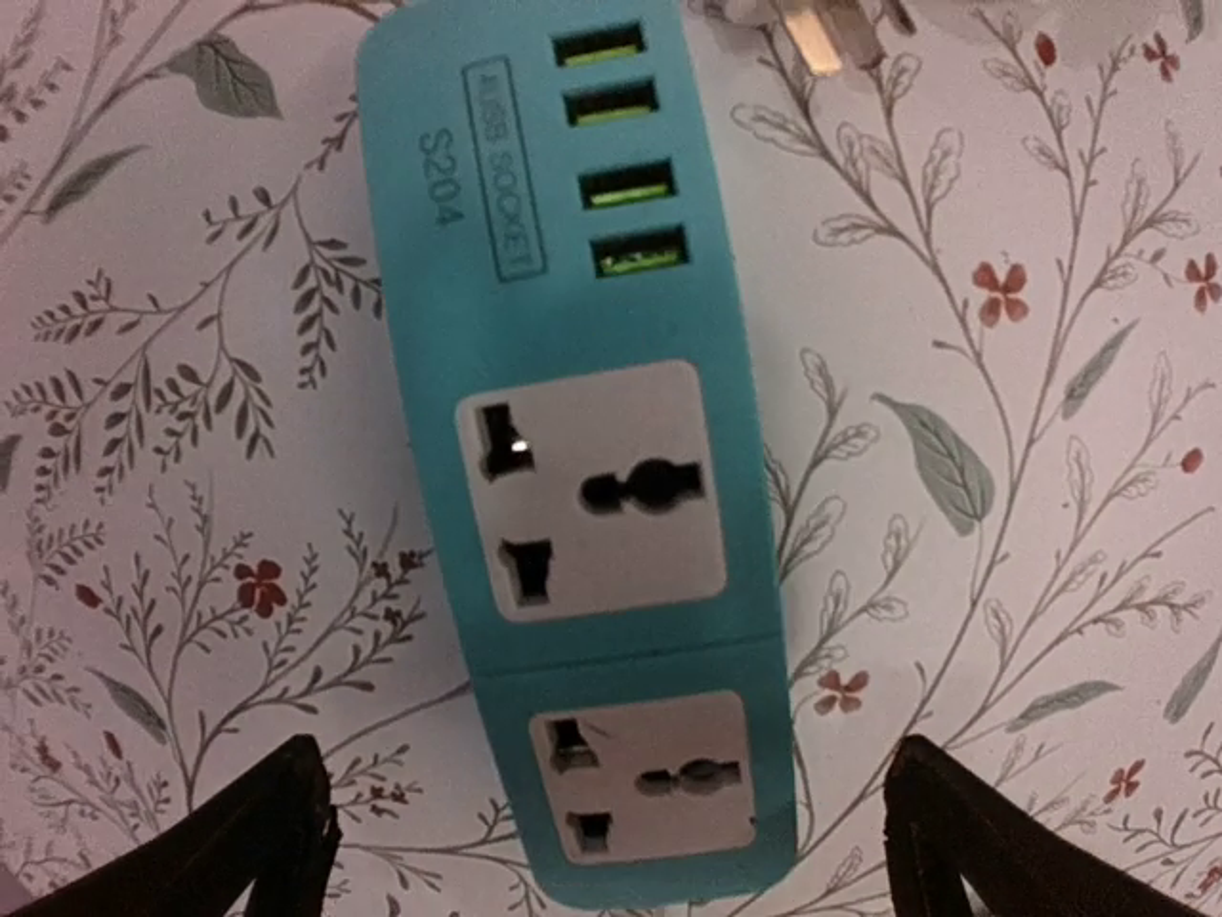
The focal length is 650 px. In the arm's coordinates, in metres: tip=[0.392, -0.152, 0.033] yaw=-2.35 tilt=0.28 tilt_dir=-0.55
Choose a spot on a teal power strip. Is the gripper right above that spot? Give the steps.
Teal power strip: pixel (573, 459)
Spot straight below the gripper: (608, 774)
Gap right in the picture ≈ -0.005 m
Gap up in the picture ≈ 0.052 m
Picture right, in the arm's axes = (cos(yaw), sin(yaw)) = (cos(-2.35), sin(-2.35)) = (-0.703, -0.711)
Picture up, in the arm's axes = (-sin(yaw), cos(yaw)) = (0.711, -0.703)
Move = gap right × picture right + gap up × picture up = -0.005 × (-0.703, -0.711) + 0.052 × (0.711, -0.703) = (0.040, -0.033) m
Goal = tip + move = (0.392, -0.152) + (0.040, -0.033) = (0.432, -0.185) m
Length of the move = √(0.040² + (-0.033)²) = 0.052 m
Lined up (within 0.02 m)? 0.052 ≥ 0.02, so no
